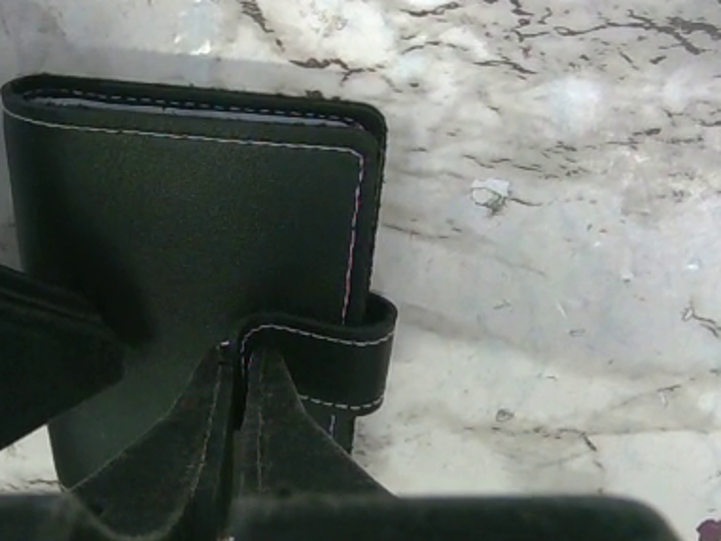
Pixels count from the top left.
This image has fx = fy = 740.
**Question:** Looking at this frame, how far are the fingertips from the card holder @ (209, 212)? Round it.
**Answer:** Straight-line range from the fingertips to the card holder @ (209, 212): 3 centimeters.

